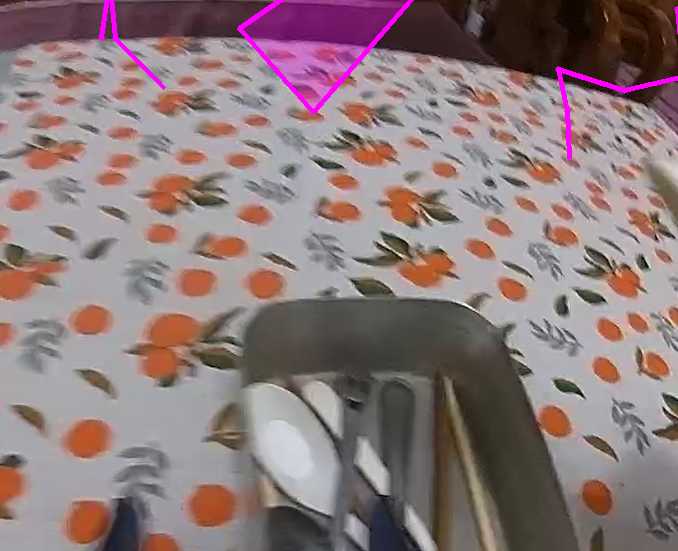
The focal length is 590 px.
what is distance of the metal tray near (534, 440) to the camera 234 millimetres.
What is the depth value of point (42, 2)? 986 millimetres.
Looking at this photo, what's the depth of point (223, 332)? 305 millimetres.
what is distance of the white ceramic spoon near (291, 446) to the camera 243 millimetres.
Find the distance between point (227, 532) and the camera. 225 millimetres.
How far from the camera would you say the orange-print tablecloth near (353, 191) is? 424 millimetres.
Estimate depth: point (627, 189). 541 millimetres.
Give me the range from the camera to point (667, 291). 429 millimetres.
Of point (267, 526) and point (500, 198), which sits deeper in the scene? Point (500, 198).
